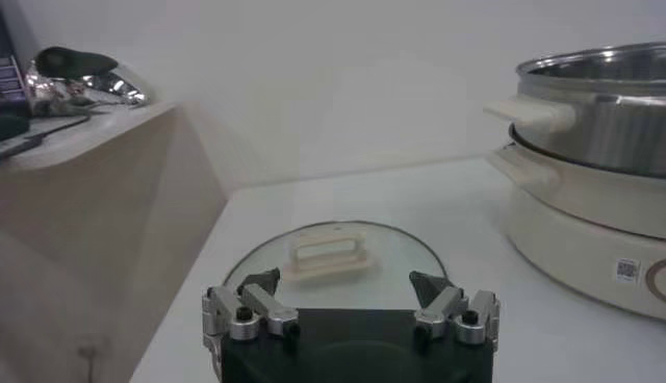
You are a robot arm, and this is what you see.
- I'm checking: the surface at (276, 264) further than 82 centimetres from the camera? Yes or no?
- No
- camera to the surface at (630, 187) distance pls
- The distance between the lens and the surface at (630, 187) is 28.3 centimetres.
- Tell me if the surface at (303, 19) is nearer to the camera than 100 centimetres. Yes or no?
- Yes
- What's the camera depth reading for the surface at (103, 197)?
- From where the picture was taken, the surface at (103, 197) is about 74.7 centimetres away.
- Compute the depth of the surface at (193, 352) in camera coordinates.
- The depth of the surface at (193, 352) is 35.6 centimetres.
